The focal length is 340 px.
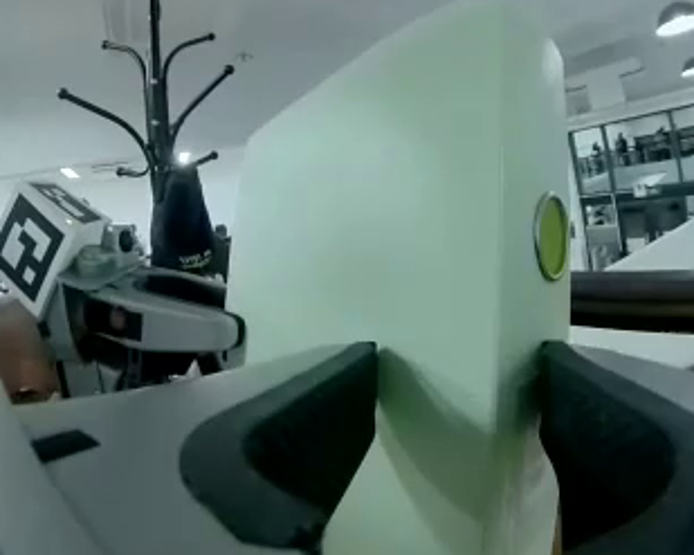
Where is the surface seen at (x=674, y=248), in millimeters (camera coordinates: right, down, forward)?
(1671, -38, 1260)

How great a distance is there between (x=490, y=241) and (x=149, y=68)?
2.832 feet

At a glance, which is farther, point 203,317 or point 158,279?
point 158,279

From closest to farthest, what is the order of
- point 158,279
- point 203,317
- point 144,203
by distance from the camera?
point 203,317 → point 158,279 → point 144,203

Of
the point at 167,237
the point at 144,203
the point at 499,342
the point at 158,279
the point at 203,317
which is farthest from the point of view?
the point at 144,203

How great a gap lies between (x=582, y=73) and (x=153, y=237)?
658.1cm

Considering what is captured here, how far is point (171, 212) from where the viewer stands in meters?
0.659

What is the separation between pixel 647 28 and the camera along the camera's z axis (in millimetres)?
3079

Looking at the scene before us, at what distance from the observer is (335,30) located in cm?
375.6

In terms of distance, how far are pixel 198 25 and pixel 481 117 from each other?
15.240ft

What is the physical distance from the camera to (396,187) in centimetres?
11.0

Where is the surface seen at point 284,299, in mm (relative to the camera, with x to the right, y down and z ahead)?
(-29, 11, 169)

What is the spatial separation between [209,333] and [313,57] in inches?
197.88

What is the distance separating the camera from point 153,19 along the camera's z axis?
60.2 cm

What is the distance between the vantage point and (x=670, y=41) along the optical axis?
2914 millimetres

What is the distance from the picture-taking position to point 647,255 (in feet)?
4.620

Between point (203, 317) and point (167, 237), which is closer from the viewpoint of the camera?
point (203, 317)

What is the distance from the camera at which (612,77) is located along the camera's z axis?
12.659 ft

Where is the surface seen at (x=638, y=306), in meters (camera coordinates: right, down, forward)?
(0.358, 0.062, 0.339)

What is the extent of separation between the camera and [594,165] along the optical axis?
18.500 feet

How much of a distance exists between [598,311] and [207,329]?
1.483 feet

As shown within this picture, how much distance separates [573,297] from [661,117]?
718.6 centimetres

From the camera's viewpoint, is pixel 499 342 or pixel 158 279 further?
pixel 158 279
